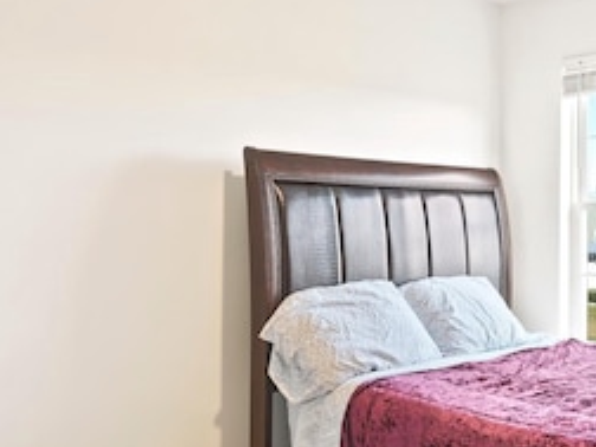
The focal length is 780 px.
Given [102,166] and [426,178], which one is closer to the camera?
[102,166]

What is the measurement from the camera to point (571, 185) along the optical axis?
406cm

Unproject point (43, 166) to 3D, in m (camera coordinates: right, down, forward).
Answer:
(-0.83, -0.19, 2.66)

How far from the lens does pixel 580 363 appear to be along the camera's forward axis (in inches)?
120

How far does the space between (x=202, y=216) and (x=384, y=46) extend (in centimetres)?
132

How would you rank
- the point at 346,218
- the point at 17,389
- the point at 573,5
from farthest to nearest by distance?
the point at 573,5 > the point at 346,218 > the point at 17,389

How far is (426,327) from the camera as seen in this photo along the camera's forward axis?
10.6ft

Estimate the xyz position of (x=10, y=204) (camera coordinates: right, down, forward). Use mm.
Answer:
(-909, -64, 2597)

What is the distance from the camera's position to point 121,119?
2.84 meters

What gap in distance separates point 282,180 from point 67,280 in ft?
2.82

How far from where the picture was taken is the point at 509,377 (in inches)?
109

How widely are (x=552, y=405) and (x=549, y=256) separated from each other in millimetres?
1841

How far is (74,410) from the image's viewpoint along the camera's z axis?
2.74 meters

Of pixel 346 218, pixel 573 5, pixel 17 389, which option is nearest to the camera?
pixel 17 389

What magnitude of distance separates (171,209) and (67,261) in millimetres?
432

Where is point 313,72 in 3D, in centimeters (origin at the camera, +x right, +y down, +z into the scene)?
(8, -67, 341)

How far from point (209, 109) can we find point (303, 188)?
477 mm

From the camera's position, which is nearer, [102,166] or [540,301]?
[102,166]

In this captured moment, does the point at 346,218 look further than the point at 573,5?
No

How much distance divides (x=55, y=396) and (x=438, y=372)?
4.31 ft

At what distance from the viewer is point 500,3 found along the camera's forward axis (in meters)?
4.24

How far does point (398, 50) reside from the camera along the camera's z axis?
148 inches

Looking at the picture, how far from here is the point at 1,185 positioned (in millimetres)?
2578
